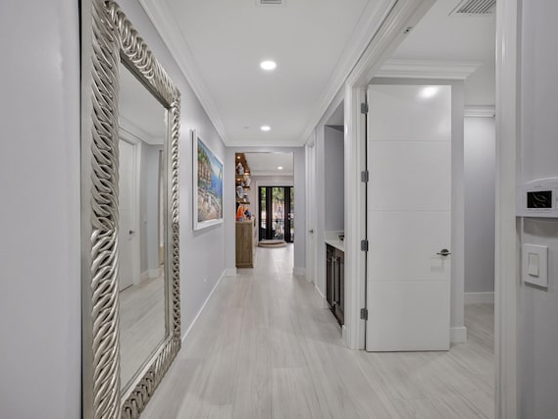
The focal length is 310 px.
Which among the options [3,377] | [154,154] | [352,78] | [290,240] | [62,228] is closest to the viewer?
[3,377]

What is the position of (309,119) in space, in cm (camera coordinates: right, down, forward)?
(45, -134, 456)

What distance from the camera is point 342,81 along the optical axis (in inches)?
114

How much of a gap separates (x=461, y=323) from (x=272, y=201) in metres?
9.06

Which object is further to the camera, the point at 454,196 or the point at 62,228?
the point at 454,196

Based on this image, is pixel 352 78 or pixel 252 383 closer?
pixel 252 383

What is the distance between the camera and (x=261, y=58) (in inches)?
105

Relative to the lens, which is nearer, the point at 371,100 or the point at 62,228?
the point at 62,228

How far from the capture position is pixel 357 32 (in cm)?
226

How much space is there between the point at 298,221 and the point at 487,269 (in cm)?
309

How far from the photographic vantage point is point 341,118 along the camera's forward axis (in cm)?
377

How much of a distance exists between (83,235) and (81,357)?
479 mm

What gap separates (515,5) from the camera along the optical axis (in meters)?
0.90

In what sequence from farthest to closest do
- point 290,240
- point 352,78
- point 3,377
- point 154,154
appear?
1. point 290,240
2. point 352,78
3. point 154,154
4. point 3,377

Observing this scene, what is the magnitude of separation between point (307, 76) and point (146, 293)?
8.08ft

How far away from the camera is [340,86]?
3.00m

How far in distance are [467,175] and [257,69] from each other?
9.87 feet

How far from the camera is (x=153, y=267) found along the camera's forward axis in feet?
6.42

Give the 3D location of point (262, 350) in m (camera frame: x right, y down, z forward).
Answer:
(-0.15, 1.22, 2.65)

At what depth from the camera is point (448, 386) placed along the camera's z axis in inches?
84.2

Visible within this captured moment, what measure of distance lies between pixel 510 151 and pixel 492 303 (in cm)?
398

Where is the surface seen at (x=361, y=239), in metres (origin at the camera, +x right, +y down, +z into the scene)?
(0.71, 0.26, 2.64)

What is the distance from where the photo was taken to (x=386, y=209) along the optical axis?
103 inches
